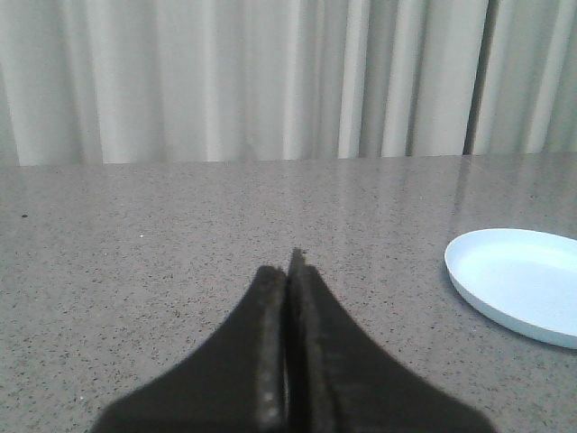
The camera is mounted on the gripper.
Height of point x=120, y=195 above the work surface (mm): 0
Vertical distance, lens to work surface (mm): 238
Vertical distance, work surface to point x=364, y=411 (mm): 188
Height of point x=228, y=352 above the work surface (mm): 185
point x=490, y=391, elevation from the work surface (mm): 0
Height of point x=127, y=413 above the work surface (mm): 190
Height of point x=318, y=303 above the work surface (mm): 180
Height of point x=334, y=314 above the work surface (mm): 181
